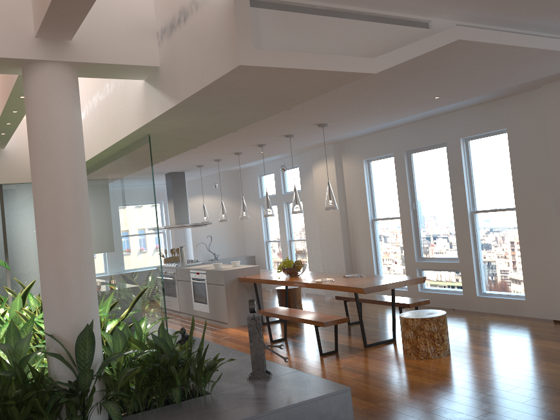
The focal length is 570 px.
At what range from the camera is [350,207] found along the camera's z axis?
9.82 metres

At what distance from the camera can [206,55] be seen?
3.16 meters

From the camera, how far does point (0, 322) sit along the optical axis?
517 cm

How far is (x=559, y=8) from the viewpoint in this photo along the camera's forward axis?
12.5 feet

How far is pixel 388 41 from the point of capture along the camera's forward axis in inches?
139

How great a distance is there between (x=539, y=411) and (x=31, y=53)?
4.03m

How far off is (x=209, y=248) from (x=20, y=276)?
5811 millimetres

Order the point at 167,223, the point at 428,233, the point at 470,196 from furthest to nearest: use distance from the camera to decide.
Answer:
1. the point at 167,223
2. the point at 428,233
3. the point at 470,196

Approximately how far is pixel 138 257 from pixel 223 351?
112 centimetres

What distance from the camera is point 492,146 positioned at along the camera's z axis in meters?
7.38

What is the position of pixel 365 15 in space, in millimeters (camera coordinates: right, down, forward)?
(523, -1198, 3498)

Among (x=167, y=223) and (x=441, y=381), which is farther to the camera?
(x=167, y=223)

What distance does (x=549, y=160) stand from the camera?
21.6ft

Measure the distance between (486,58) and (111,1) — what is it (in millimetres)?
2694

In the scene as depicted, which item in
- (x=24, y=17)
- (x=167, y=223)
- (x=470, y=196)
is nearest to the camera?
(x=24, y=17)

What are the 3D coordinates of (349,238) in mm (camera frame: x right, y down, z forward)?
(1208, 486, 9915)

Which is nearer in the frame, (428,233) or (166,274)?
(428,233)

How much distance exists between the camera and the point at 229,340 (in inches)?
290

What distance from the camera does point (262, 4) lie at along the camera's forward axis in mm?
3127

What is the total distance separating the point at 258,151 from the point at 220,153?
566 mm

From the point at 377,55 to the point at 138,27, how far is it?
1.56 m

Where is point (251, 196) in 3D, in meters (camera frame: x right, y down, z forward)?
(-0.64, -0.31, 12.87)

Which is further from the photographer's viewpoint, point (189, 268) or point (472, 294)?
point (189, 268)
